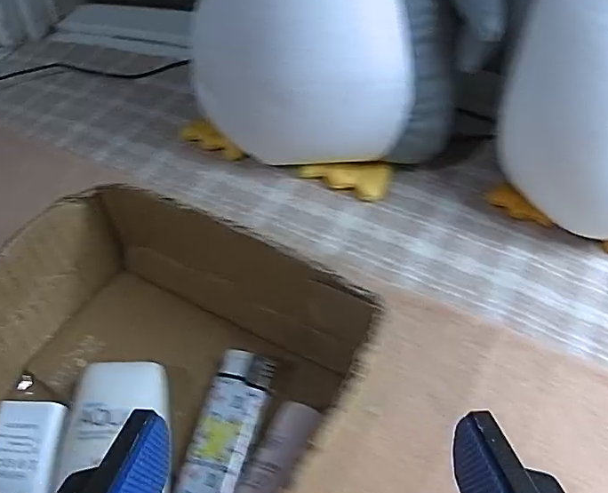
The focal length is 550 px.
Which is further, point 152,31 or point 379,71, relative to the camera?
point 152,31

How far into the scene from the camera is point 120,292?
0.917 ft

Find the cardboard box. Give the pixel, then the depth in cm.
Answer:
[219, 274], 25.2 cm

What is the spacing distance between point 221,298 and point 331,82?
12.8cm

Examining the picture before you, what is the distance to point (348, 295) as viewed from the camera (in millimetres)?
198

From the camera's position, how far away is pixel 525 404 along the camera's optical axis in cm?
22.7

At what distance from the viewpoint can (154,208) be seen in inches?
9.73

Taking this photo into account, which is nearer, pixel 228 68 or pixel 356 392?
pixel 356 392

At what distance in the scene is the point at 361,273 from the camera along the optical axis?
28.9cm

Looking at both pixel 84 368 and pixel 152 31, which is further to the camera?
pixel 152 31

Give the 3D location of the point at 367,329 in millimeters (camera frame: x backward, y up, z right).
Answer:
(-205, -31, 24)

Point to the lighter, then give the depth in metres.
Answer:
[225, 430], 0.209 metres

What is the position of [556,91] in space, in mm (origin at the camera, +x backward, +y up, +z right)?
(-246, 78, 125)

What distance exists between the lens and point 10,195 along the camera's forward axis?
0.36 metres

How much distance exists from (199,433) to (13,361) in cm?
11.0

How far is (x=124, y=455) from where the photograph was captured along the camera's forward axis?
9.2 centimetres

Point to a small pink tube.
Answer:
[276, 461]

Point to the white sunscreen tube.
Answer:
[121,417]

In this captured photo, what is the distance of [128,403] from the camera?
206 millimetres

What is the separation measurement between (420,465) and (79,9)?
1.944 feet

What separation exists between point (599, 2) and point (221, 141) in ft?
0.83
